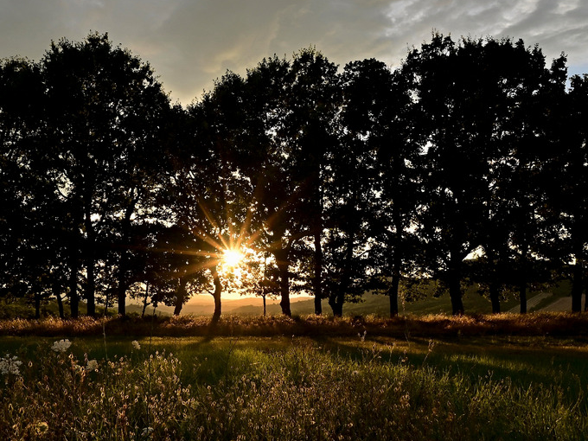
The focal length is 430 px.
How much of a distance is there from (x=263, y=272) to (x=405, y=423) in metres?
24.0

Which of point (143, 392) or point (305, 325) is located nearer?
point (143, 392)

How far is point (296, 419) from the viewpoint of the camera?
3.41 metres

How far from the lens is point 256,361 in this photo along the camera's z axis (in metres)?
7.22

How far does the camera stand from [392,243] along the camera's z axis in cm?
2803

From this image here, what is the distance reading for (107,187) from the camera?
25545mm

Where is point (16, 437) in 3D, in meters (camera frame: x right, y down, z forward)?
(-1.90, 1.50, 2.66)

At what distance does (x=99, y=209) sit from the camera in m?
25.6

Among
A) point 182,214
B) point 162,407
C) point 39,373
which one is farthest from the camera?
point 182,214

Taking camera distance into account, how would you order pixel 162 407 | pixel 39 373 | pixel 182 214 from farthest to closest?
1. pixel 182 214
2. pixel 39 373
3. pixel 162 407

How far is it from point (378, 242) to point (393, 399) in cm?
2473

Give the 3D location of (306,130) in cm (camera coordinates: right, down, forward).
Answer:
(64, -543, 2612)

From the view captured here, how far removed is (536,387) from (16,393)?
6.64m

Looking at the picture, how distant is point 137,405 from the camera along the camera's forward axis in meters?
3.81

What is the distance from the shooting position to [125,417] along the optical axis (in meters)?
2.85

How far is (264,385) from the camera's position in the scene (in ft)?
15.1

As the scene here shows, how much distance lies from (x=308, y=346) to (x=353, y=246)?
69.3ft

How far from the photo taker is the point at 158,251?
79.8 feet

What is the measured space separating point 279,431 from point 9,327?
18030mm

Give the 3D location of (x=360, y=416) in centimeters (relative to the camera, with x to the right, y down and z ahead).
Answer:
(57, 175, 386)

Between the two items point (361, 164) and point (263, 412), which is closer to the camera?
point (263, 412)

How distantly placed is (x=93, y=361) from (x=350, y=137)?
87.0ft

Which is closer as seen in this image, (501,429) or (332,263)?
(501,429)
